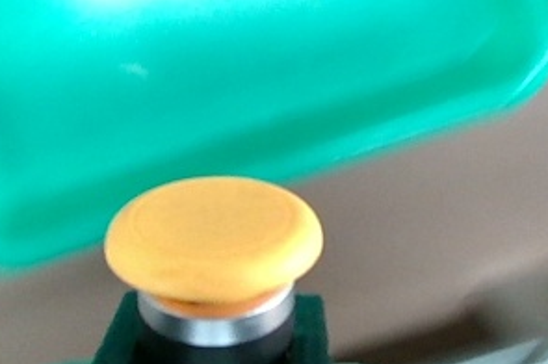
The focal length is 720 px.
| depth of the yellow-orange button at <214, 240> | 5 inches. |
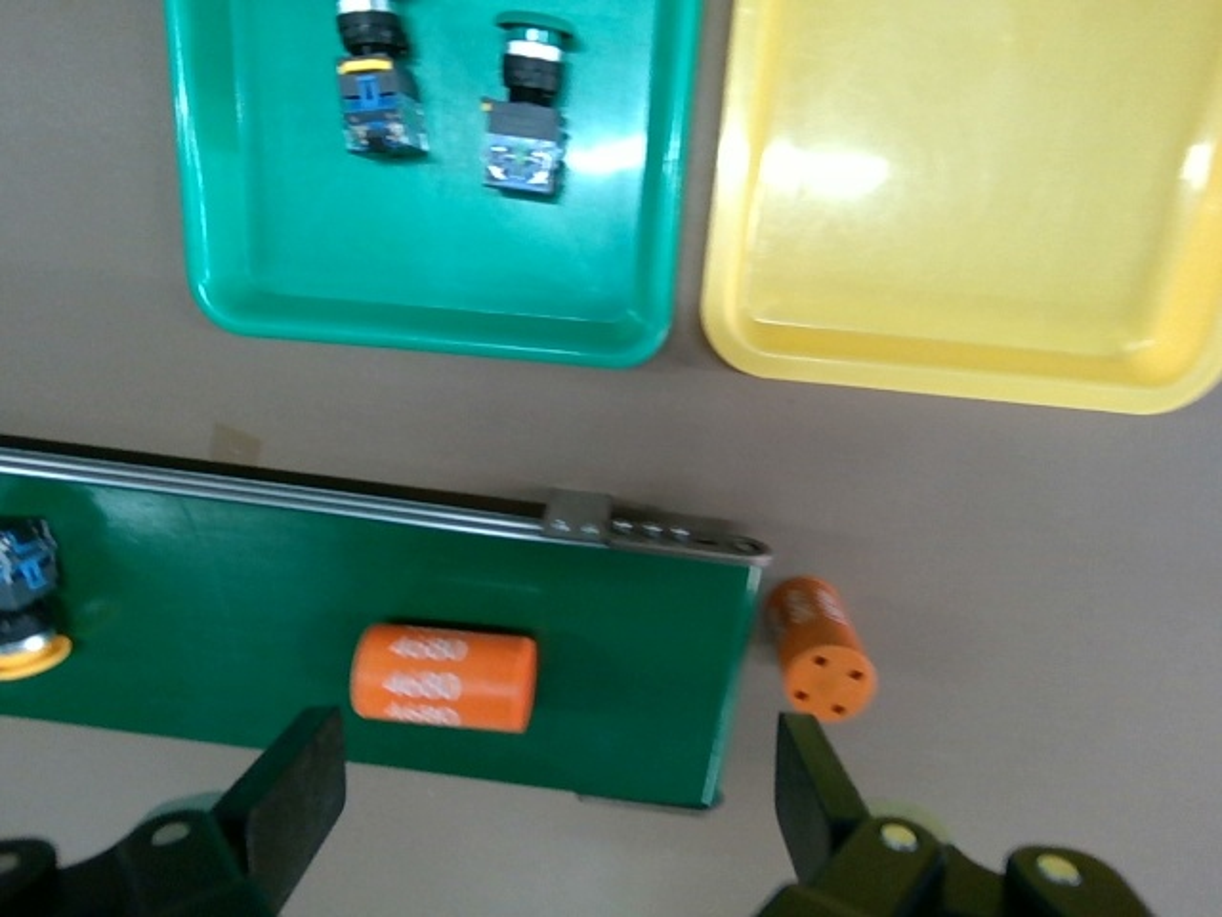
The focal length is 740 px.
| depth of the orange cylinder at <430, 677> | 14 inches. |
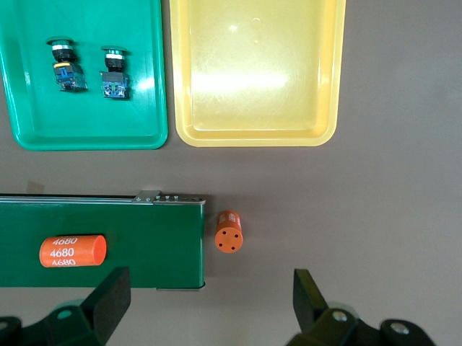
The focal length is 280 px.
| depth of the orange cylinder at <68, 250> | 17 inches. |
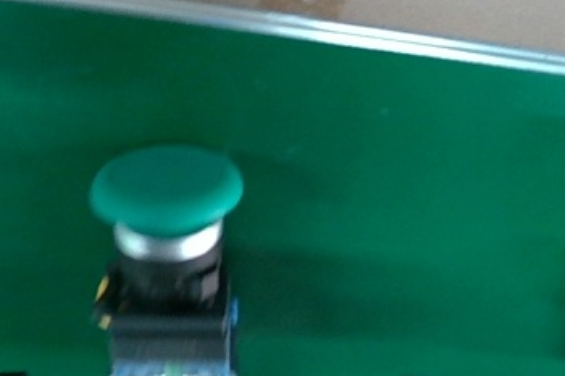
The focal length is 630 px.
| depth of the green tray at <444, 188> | 7 inches. |
